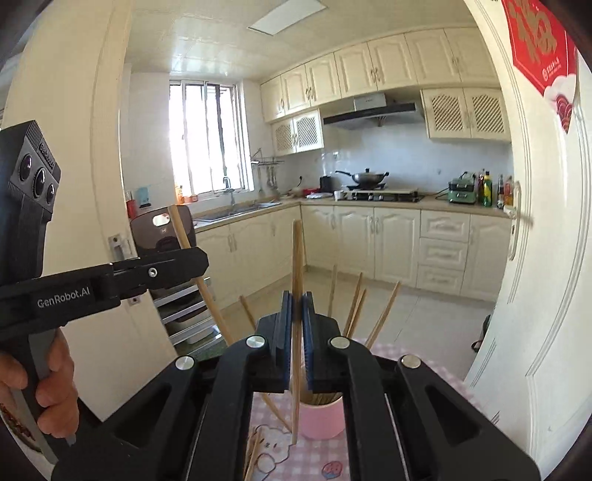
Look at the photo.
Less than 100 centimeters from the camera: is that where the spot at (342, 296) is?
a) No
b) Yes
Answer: a)
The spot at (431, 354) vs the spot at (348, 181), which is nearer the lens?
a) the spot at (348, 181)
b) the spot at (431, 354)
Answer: b)
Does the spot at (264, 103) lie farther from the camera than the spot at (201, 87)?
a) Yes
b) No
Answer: a)
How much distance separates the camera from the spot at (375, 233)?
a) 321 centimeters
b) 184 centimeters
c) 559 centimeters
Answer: b)
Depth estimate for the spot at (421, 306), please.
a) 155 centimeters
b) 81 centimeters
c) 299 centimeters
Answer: a)
